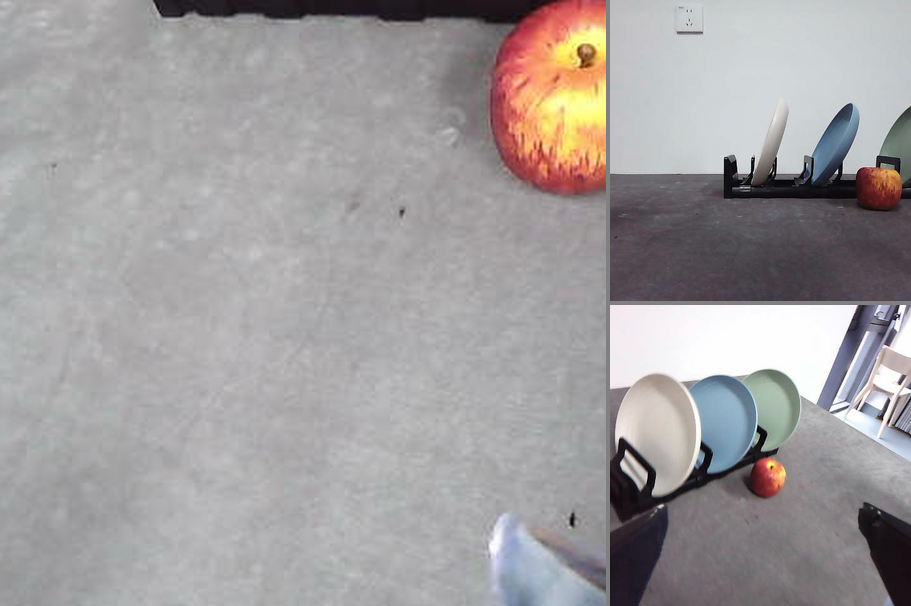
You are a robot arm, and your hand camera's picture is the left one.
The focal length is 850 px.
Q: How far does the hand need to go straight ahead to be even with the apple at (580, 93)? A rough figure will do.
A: 24 centimeters
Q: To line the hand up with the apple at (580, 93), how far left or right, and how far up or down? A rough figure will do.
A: 15 centimeters to the right and 5 centimeters up
